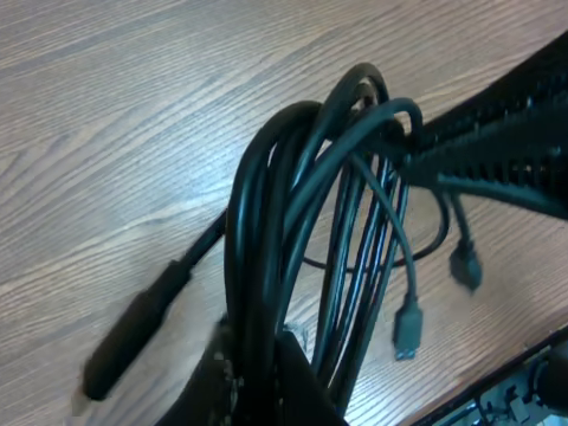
1. Point (224, 382) — depth in mm?
About 69 millimetres.
2. Check whether the distance from the camera to point (288, 56) exceeds 200 millimetres. Reply YES or NO.
YES.
3. camera to point (489, 128) distance pls
I need it in mm.
About 137 millimetres.
